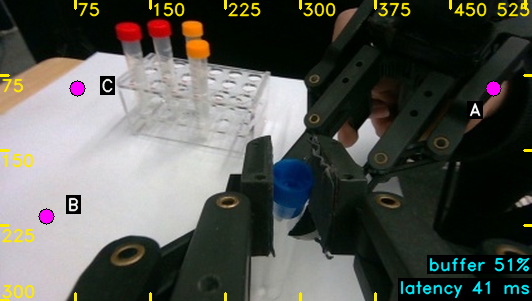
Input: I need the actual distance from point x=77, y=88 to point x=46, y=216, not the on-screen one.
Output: approx. 234 mm
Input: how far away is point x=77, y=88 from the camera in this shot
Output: approx. 403 mm
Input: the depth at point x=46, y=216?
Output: approx. 246 mm
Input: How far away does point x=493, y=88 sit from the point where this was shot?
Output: approx. 107 mm
